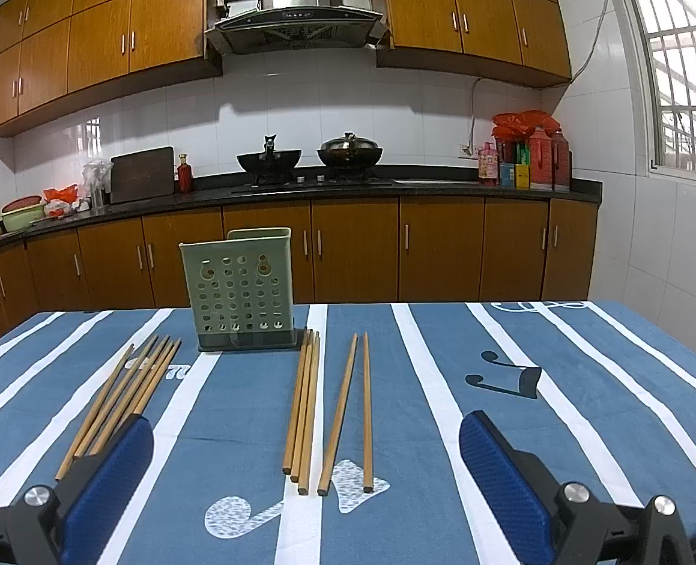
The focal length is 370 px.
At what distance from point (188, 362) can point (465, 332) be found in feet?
1.236

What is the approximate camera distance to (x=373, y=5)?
1.709m

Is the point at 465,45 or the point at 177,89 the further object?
the point at 177,89

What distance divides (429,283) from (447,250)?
0.576 ft

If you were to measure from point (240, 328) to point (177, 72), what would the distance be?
183.8 cm

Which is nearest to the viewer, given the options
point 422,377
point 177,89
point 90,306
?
point 422,377

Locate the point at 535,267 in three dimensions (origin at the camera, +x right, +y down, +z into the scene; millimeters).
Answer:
(967, -93, 1729)

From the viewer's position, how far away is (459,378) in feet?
1.273

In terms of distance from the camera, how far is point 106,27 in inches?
51.08

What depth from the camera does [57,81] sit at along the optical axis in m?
1.338

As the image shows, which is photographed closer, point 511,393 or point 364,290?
point 511,393

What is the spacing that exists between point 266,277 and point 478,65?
198.9 cm

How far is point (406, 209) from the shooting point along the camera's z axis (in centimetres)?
158.6

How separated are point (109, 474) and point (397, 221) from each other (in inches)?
62.34

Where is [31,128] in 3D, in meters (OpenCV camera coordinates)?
(-2.089, -1.137, 1.651)

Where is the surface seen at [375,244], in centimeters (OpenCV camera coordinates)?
(12.2, -16.6, 161.6)

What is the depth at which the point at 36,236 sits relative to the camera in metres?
1.376

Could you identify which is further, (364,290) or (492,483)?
(364,290)

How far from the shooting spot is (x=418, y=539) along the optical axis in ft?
0.642

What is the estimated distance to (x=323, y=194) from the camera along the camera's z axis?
1.528m

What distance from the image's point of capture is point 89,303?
4.986 ft

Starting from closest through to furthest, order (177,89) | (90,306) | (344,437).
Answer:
1. (344,437)
2. (90,306)
3. (177,89)

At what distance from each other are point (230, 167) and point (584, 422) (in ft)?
6.756
